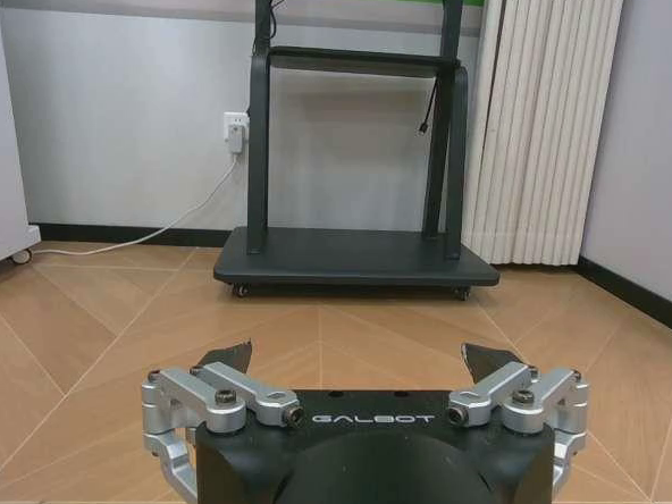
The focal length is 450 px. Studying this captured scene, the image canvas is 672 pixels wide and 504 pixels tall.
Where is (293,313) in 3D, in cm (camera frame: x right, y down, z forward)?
(-9.7, 14.1, 101.6)

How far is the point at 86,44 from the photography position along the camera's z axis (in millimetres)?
1293

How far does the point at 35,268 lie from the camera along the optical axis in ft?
3.945

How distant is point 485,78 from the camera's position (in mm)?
1240

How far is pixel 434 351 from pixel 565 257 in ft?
2.416

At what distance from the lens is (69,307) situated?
0.989 meters

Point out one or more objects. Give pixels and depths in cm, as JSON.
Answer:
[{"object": "white plug", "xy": [236, 133], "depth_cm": 134.8}]

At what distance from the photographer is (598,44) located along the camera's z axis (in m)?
1.214

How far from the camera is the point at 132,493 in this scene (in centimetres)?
51.8

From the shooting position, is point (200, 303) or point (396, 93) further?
point (396, 93)

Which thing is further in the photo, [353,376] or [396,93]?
[396,93]

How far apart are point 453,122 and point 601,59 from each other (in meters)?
0.484

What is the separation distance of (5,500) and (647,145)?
145.9cm

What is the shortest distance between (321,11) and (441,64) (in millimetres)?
440

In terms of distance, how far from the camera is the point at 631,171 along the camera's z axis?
3.925 ft

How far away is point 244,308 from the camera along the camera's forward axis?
1031 mm

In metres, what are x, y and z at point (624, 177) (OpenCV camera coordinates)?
(0.802, -0.207, 1.220)

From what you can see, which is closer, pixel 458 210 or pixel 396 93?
pixel 458 210
